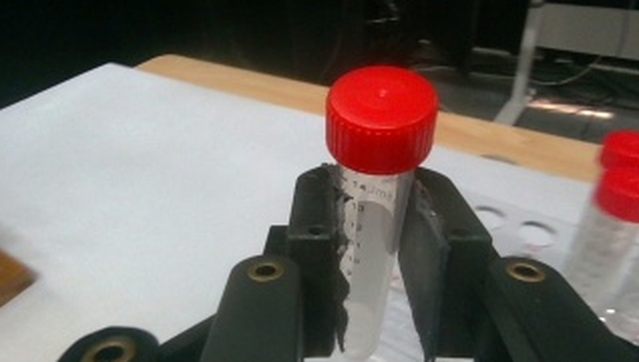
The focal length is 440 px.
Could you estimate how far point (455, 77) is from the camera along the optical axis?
195.1 centimetres

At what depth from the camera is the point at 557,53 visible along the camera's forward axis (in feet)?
6.352

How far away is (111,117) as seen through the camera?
19.74 inches

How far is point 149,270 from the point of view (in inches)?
12.04

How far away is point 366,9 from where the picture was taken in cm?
176.1

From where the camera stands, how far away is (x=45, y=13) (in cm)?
110.7

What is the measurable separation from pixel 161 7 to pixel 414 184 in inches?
63.41

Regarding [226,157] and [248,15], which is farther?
[248,15]

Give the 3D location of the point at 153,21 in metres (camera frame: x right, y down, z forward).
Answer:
(-0.553, -0.534, 1.462)

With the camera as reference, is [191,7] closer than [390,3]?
Yes

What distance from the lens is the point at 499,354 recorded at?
0.217 feet

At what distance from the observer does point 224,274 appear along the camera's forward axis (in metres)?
0.298

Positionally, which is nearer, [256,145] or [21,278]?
[21,278]

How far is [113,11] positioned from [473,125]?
1230mm

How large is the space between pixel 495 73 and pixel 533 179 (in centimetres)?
178.6

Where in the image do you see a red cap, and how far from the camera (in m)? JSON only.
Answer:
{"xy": [382, 123], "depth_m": 0.065}

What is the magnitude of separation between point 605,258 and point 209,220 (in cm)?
26.5

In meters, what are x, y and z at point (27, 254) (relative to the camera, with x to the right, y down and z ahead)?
(-0.220, 0.055, 0.330)
